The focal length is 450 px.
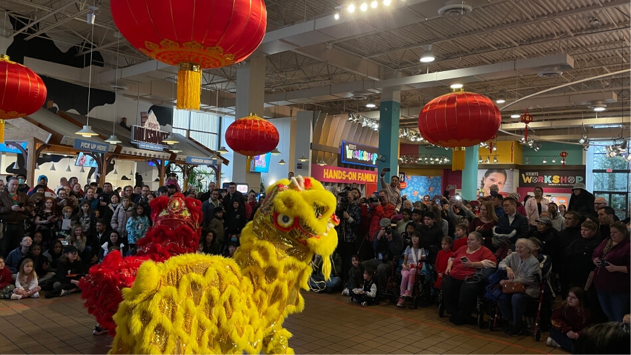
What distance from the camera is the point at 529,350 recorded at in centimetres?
432

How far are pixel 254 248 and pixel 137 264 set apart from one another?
1.40m

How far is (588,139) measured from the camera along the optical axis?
18.3 meters

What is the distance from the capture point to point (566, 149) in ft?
73.2

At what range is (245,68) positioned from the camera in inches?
426

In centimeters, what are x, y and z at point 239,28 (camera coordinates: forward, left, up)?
(291, 49, 96)

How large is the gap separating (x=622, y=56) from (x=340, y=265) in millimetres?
8603

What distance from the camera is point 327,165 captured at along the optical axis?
18406mm

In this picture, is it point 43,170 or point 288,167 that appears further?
point 288,167

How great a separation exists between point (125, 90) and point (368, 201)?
10709 millimetres

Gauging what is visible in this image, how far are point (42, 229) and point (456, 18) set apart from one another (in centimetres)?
851

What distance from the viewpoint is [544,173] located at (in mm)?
22578

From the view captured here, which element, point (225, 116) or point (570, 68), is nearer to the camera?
point (570, 68)

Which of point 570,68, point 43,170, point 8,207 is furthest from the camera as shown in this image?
point 43,170

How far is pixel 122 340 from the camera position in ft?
7.80

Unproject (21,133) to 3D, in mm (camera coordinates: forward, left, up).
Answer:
(10688, 6946, 1029)

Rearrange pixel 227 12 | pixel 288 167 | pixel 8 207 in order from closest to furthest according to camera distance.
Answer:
pixel 227 12
pixel 8 207
pixel 288 167

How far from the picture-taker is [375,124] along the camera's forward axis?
1723cm

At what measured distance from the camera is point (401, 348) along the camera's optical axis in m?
4.22

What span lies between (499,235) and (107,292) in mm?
4213

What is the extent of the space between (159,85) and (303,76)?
5.08 meters

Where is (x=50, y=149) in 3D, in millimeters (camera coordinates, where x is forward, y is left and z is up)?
(11836, 6944, 722)

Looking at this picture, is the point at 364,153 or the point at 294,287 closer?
the point at 294,287
